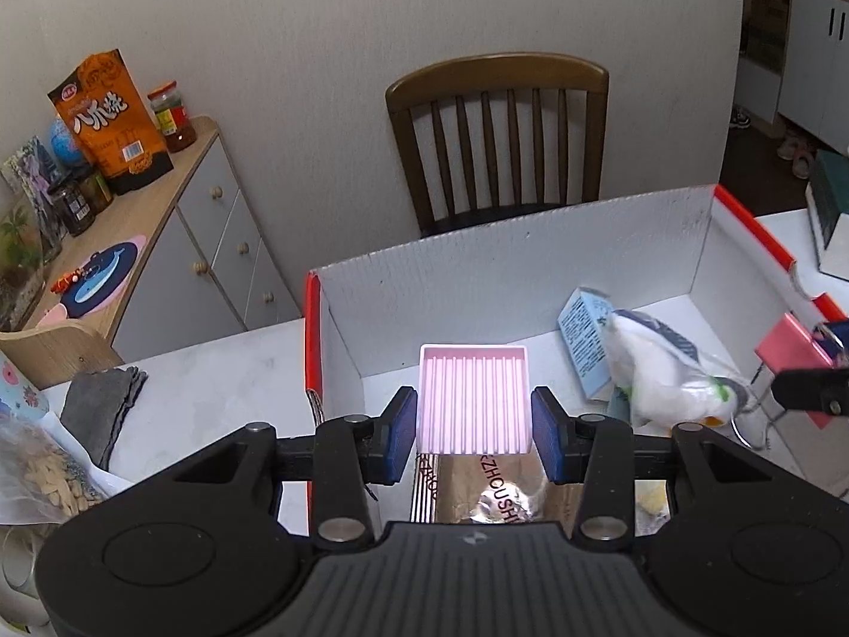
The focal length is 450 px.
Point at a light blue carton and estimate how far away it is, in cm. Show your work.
Location: (586, 335)
Edge pixels: (582, 390), (586, 287)
Span in pixels = sqrt((586 - 582)**2 + (390 - 287)**2) = 103 px
Real span ~ 7.1 cm
Distance from the camera = focal length * real span / span in pixels = 450 * 7.1 / 103 = 31.0 cm
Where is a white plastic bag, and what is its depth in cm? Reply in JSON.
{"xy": [664, 371], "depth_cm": 19.4}
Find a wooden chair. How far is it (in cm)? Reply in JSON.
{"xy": [500, 143], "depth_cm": 97.0}
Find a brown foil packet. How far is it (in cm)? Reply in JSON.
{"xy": [500, 496], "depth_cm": 17.9}
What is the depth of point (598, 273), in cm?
30.5
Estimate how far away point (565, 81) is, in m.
0.817
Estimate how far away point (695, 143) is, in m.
1.097
